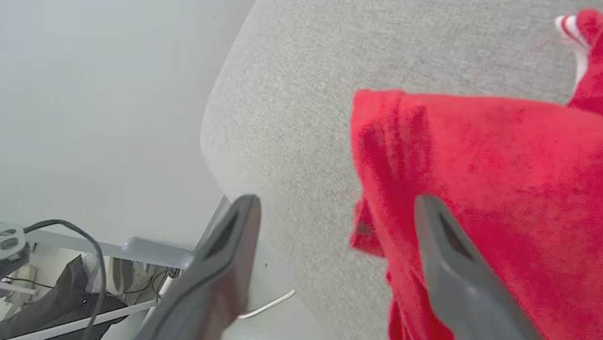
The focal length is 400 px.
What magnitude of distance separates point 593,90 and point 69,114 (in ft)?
2.53

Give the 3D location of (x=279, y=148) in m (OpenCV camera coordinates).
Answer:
(-0.019, -0.019, 0.345)

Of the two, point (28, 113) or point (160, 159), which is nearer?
point (28, 113)

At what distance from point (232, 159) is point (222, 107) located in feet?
0.29

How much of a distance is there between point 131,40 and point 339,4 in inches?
17.64

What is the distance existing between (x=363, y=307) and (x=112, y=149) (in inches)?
26.82

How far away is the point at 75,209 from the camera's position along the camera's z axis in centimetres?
84.0

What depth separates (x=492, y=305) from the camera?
6.8 cm

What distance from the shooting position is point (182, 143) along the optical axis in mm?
809

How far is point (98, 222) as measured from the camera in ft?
2.89

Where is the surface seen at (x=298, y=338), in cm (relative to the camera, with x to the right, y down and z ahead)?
(-0.6, 33.0, 76.1)

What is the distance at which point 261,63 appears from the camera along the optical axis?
0.42 metres

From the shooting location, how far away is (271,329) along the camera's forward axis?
82.8 cm

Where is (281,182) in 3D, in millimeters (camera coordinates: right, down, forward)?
(-16, 10, 330)

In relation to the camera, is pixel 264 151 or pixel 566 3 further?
pixel 264 151

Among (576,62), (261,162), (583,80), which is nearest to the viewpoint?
(583,80)

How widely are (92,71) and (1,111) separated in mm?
159

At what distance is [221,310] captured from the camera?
0.261 ft

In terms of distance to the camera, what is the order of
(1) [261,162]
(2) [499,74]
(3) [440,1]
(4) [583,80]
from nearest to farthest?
1. (4) [583,80]
2. (2) [499,74]
3. (3) [440,1]
4. (1) [261,162]

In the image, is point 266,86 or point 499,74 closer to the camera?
point 499,74

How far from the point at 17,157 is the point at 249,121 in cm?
55.0

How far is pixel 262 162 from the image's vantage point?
0.36 m

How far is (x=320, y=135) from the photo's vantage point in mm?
300
